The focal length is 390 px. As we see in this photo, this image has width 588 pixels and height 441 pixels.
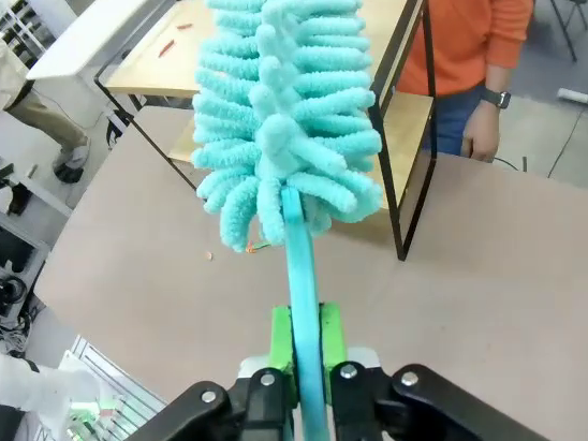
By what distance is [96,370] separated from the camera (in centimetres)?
71.8

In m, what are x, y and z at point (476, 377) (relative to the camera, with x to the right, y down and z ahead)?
(0.247, 0.211, 0.460)

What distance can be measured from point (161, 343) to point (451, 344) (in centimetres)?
49.9

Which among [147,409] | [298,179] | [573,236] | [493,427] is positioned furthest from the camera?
[147,409]

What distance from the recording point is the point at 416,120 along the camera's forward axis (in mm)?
478

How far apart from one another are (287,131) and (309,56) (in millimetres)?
30

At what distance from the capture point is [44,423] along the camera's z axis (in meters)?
0.601

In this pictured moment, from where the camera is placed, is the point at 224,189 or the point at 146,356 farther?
the point at 146,356

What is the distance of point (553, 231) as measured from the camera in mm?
502

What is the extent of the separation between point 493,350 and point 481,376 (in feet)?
0.128

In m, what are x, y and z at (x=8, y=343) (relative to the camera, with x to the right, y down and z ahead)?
(-1.459, 0.634, 1.547)

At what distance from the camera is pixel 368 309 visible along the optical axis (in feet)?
1.884

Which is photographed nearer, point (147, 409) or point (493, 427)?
point (493, 427)

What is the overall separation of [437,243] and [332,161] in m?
0.509

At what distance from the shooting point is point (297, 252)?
124 mm

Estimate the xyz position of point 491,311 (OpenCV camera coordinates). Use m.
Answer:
(0.279, 0.129, 0.494)

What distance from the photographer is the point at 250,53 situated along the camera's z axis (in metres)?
0.130

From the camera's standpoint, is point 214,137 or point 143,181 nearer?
point 214,137

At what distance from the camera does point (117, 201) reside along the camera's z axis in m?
0.905

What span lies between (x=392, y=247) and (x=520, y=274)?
207 millimetres

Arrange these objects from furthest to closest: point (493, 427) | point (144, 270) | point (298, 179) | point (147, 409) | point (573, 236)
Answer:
point (144, 270) > point (147, 409) > point (573, 236) > point (298, 179) > point (493, 427)

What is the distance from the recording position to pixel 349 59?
0.412 feet

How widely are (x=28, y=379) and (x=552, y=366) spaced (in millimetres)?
838
